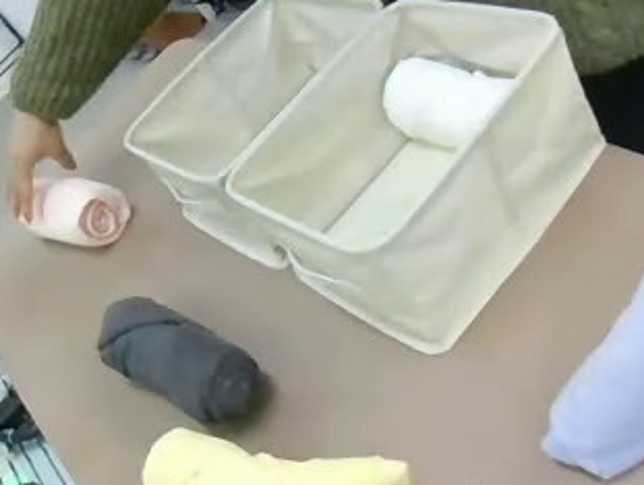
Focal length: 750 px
Relative to the camera, is the spot at pixel column 390, row 21 nearer than the spot at pixel column 495, row 160? Answer yes or no.
=> No.
What distance is the spot at pixel column 92, row 411 from the camera at? Give it in cm. A rough figure will do.
=> About 79 centimetres from the camera.
Now determine: the spot at pixel column 189, row 380 or the spot at pixel column 417, row 48, which is farther from the camera?
=> I'd go with the spot at pixel column 417, row 48.
Can you tell how far the spot at pixel column 642, row 206 is from the camera? Give it in cm. A rough figure will do.
=> Depth: 63 centimetres.
Could you estimate how far the spot at pixel column 195, row 384 is from the camera? Give it in cm. A rough figure will do.
=> 65 centimetres, roughly.
What's the straight distance from the spot at pixel column 642, row 206 over to the spot at pixel column 390, row 21? Give it in cm. A rough figure will do.
=> They're about 31 centimetres apart.
Measure the spot at pixel column 92, row 411 to the spot at pixel column 495, row 160, straight line. Give it in cm. A rough figure will do.
=> approx 51 centimetres
What is the distance between the spot at pixel column 195, row 384 and the spot at pixel column 417, row 48, measured point to point? Give it in cm. A rough figure will do.
=> It's about 42 centimetres.
